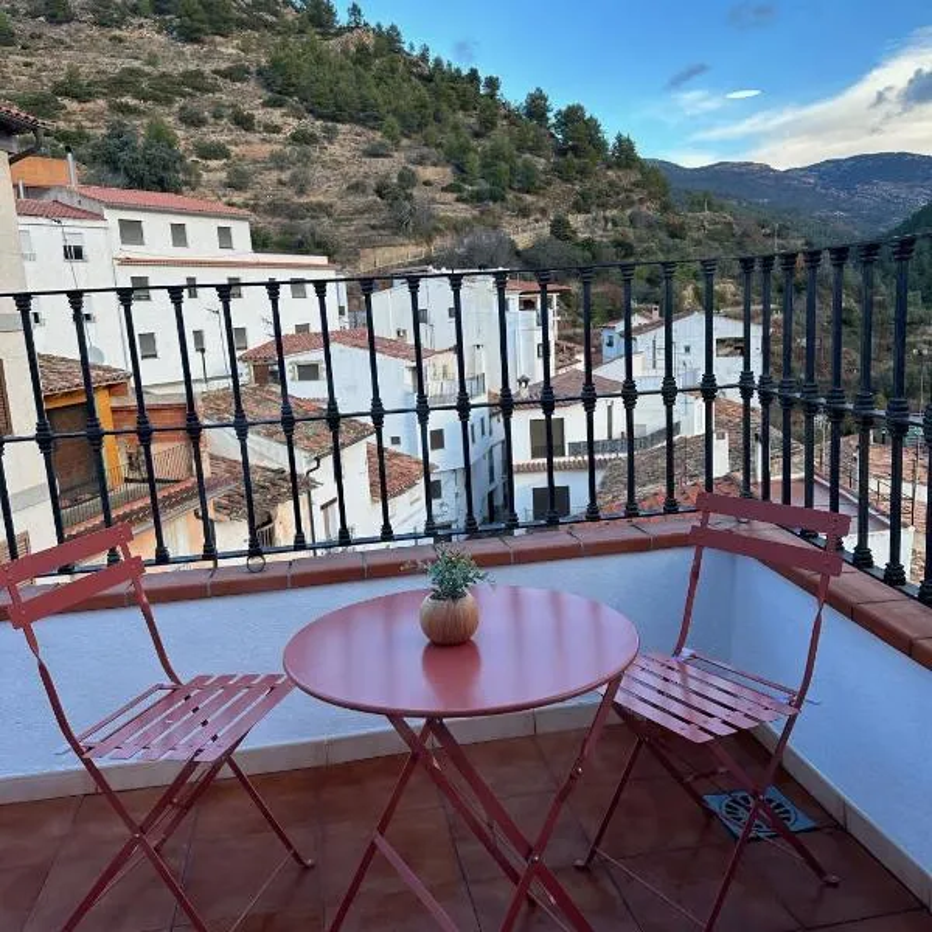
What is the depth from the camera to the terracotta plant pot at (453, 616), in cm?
180.3
